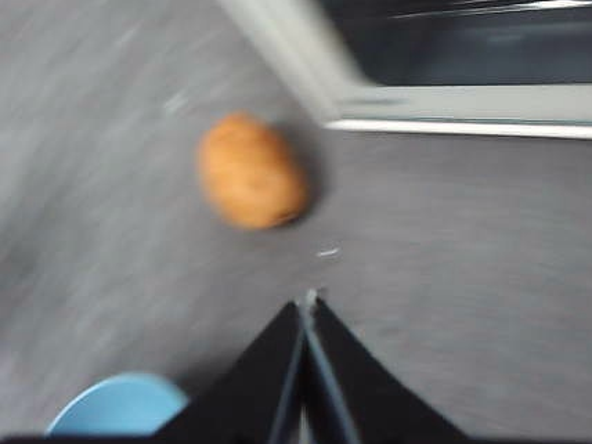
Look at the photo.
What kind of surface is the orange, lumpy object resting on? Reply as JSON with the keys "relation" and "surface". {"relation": "on", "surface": "grey surface"}
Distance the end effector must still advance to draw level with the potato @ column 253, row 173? 26.4 centimetres
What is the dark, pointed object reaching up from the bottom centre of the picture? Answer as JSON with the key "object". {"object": "gripper"}
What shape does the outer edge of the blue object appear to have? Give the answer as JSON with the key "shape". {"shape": "round"}
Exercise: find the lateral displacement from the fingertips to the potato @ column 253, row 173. left 3.5 centimetres
